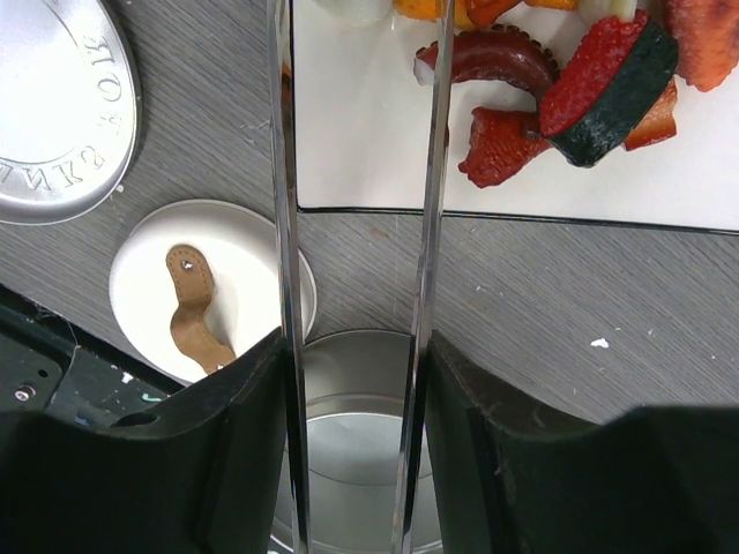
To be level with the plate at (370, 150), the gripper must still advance 3.4 in.
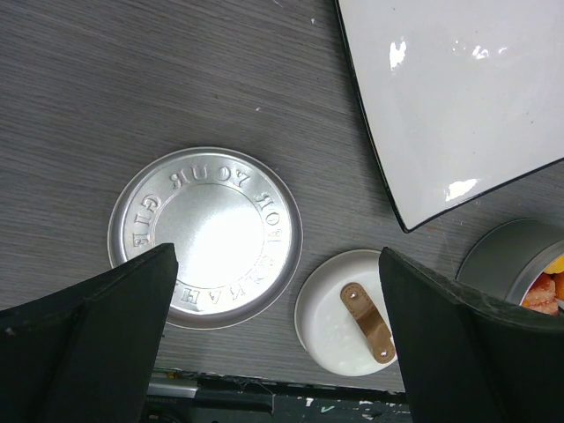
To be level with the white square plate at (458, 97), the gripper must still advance 6.2 in.
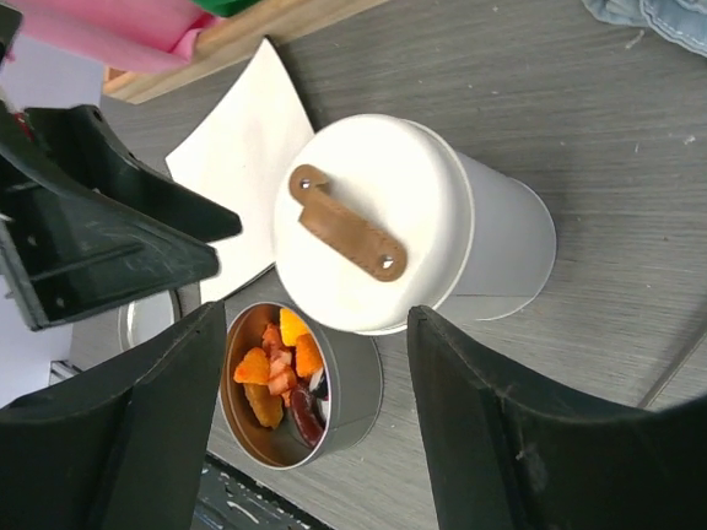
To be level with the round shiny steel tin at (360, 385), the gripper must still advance 3.1 in.
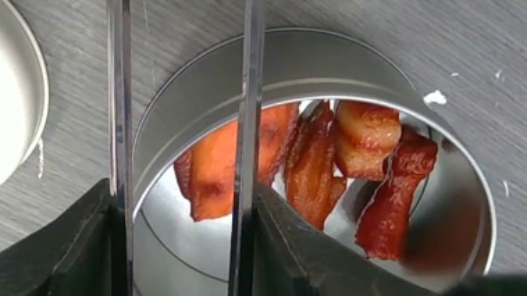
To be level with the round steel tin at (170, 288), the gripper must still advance 0.8 in.
